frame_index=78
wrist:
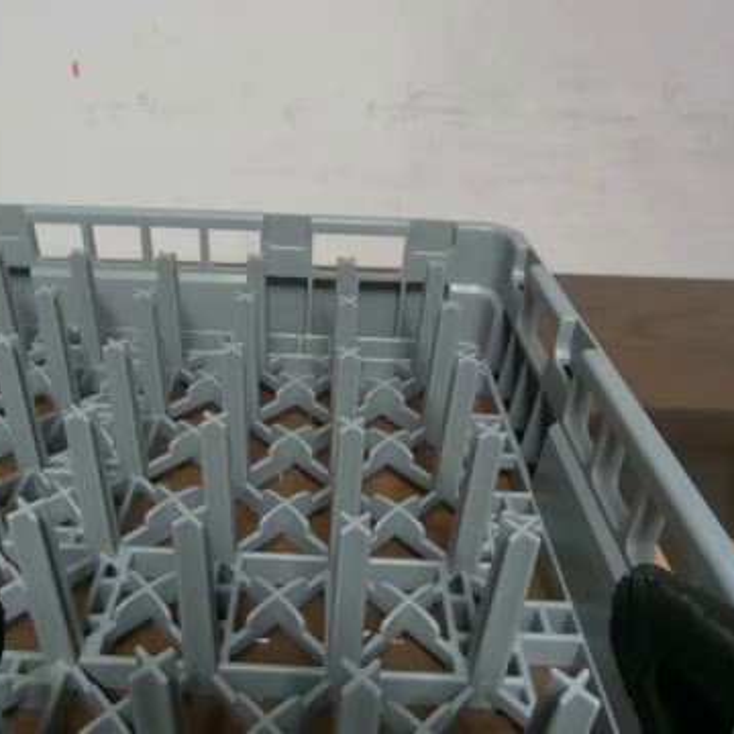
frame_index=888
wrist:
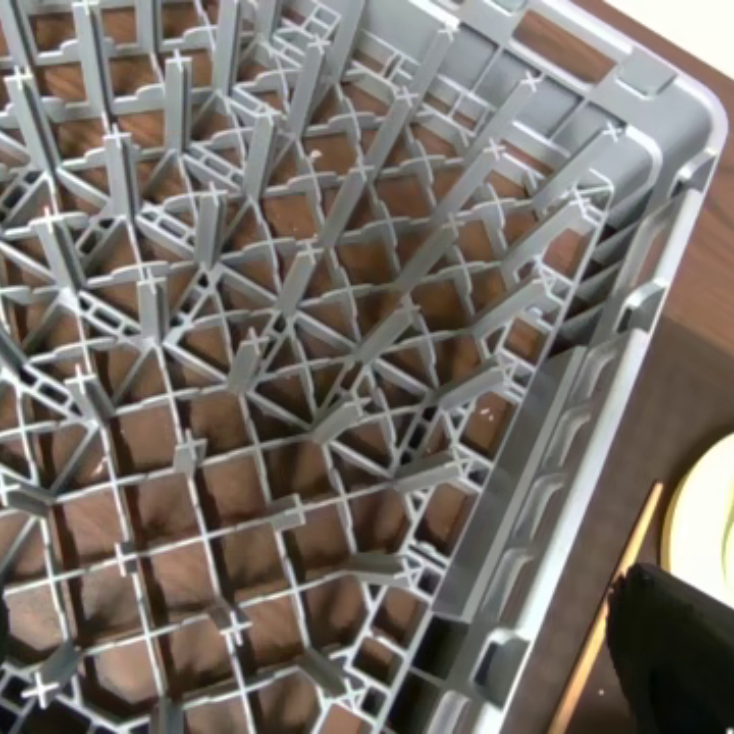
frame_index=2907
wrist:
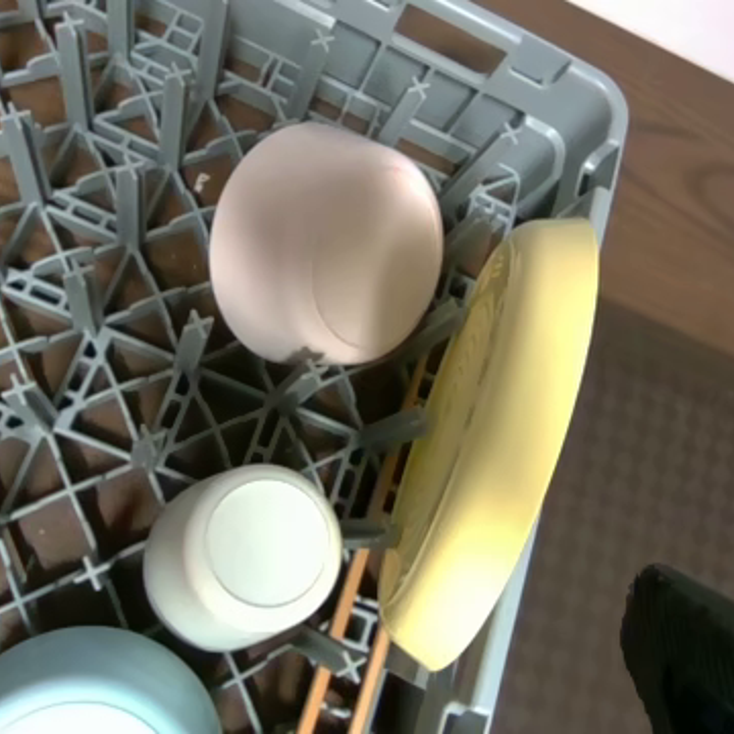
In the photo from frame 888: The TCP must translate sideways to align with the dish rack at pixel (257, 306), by 2.5 cm left.
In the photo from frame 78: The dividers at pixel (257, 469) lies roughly 25.3 cm from the fingertips.
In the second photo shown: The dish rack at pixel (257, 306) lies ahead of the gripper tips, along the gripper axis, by 29.1 cm.
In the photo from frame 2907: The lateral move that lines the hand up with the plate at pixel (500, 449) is 5.9 cm right.
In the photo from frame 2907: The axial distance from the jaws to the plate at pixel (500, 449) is 9.1 cm.
